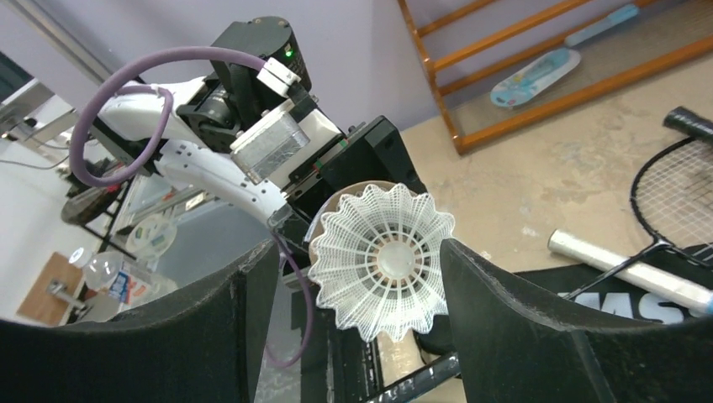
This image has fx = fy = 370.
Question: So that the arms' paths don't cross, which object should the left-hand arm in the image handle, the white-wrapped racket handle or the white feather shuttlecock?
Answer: the white feather shuttlecock

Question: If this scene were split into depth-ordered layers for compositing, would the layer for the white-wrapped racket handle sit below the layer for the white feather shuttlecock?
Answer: yes

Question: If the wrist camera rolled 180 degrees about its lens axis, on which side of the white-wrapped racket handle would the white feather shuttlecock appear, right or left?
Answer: right

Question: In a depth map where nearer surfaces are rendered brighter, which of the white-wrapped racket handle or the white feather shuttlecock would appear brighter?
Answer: the white feather shuttlecock

